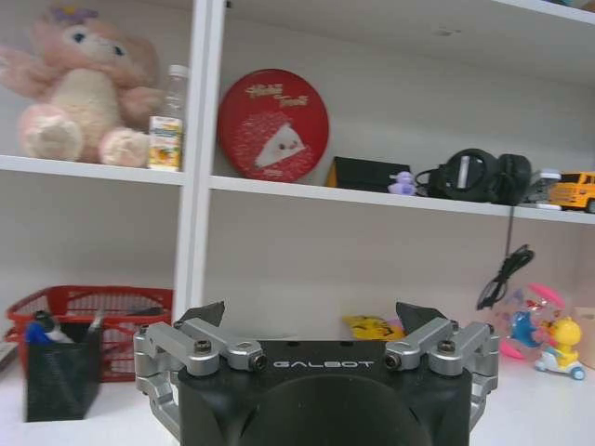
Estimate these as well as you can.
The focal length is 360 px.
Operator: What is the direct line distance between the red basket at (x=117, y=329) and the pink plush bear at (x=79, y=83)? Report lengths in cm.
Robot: about 37.8cm
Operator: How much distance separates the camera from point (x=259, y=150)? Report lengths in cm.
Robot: about 66.5cm
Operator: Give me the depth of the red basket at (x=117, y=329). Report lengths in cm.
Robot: about 54.1cm
